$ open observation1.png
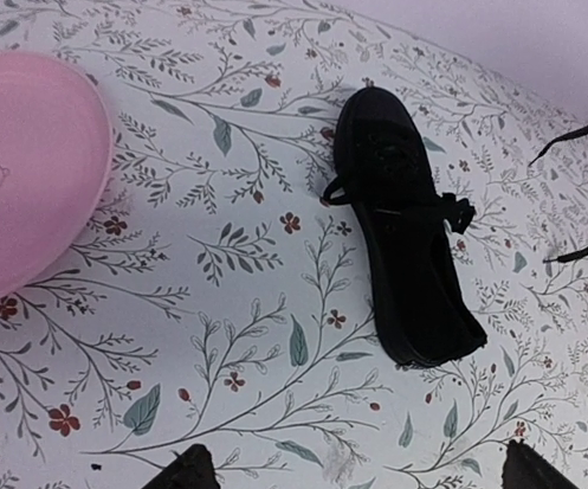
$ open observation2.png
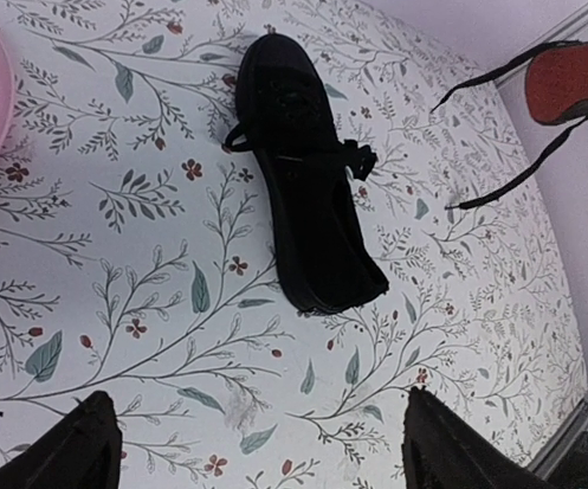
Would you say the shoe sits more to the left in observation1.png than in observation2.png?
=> no
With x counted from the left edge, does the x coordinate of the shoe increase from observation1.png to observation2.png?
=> no
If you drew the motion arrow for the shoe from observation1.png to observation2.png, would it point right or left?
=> left
